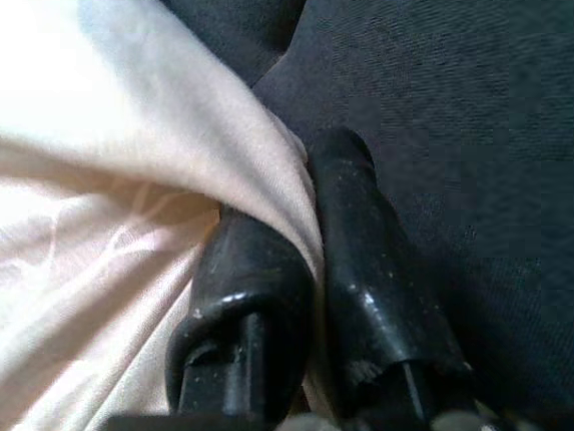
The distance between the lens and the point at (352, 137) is 8.9 centimetres.
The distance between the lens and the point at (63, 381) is 8.0 centimetres.
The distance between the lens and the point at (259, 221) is 6.0 centimetres.
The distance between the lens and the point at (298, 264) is 5.7 centimetres.
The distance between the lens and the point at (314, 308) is 5.8 centimetres.
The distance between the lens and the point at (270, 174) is 6.6 centimetres.
